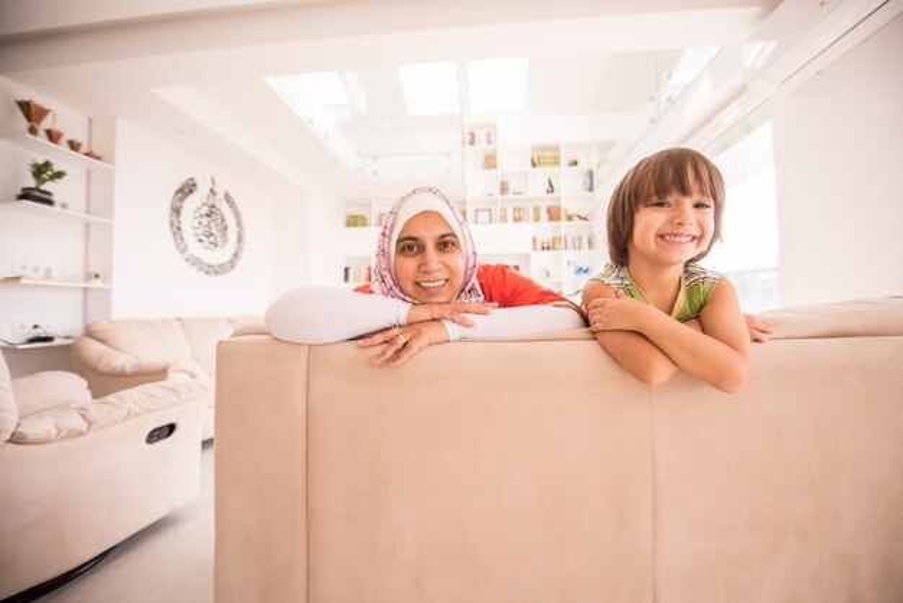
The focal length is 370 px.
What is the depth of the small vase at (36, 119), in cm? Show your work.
Endpoints: (15, 101), (45, 119)
Real span ~ 26.6 cm
Span in pixels = sqrt((45 - 15)**2 + (119 - 101)**2) = 35 px
Distance = focal length * real span / span in pixels = 370 * 26.6 / 35 = 281.2 cm
